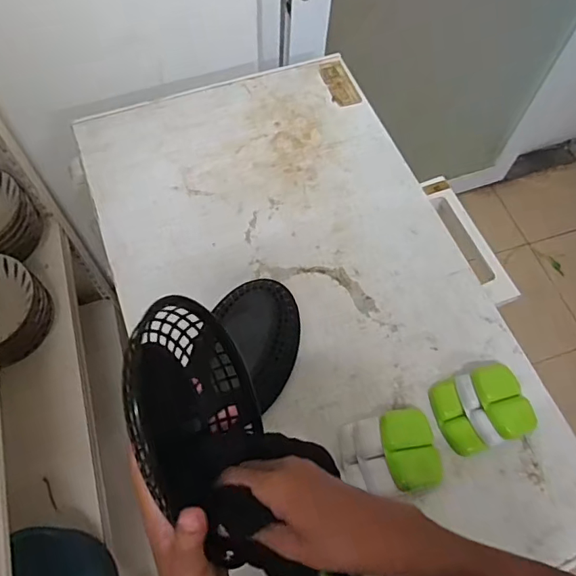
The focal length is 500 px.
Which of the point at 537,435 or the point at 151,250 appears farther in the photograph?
the point at 151,250

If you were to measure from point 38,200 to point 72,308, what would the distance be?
23.6 centimetres

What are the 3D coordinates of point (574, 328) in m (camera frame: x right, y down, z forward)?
(0.945, 0.134, 1.637)

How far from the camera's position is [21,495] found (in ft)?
2.77

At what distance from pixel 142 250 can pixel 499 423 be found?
1.825 feet

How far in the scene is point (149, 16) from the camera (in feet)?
3.12

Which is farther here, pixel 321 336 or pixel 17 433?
pixel 17 433

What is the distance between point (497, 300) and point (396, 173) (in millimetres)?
264

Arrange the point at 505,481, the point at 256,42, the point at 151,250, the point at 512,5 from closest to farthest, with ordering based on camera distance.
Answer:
the point at 505,481 → the point at 151,250 → the point at 256,42 → the point at 512,5

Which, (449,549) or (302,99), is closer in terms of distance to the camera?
(449,549)

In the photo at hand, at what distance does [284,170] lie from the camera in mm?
836

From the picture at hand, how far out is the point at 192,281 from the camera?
747 mm

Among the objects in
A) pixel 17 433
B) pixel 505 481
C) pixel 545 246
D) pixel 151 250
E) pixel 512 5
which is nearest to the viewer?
pixel 505 481

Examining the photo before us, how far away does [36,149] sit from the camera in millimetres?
1055

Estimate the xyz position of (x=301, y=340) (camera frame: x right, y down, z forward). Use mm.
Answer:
(19, 74, 706)

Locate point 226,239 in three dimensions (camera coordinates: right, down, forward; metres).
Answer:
(-0.095, -0.076, 0.780)

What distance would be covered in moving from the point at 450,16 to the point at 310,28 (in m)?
0.47

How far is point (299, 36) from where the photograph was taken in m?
1.00

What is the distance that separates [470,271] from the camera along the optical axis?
769mm

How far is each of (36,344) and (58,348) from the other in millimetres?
50

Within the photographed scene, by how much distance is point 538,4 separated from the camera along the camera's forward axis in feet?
4.06

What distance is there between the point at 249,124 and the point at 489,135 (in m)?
1.02

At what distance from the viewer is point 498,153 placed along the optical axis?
5.491 feet
